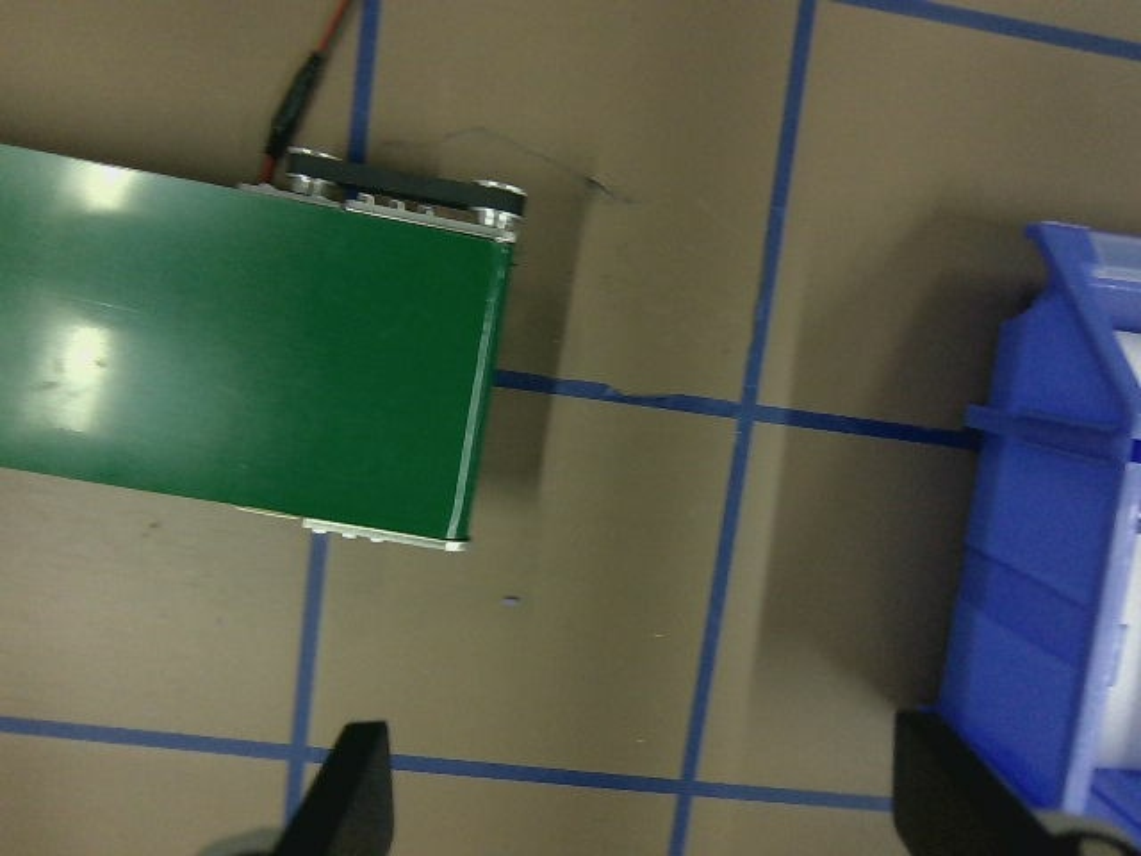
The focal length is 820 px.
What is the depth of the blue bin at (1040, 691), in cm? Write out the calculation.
Physical size ≈ 29.8 cm
Edge pixels: (1039, 225), (1039, 806)
Size in the image = 806 − 225 = 581 px
Depth = focal length × physical size / size in the image = 820 × 29.8 / 581 = 42.1 cm
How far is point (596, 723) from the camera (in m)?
0.507
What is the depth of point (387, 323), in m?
0.399
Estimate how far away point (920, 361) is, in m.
0.493
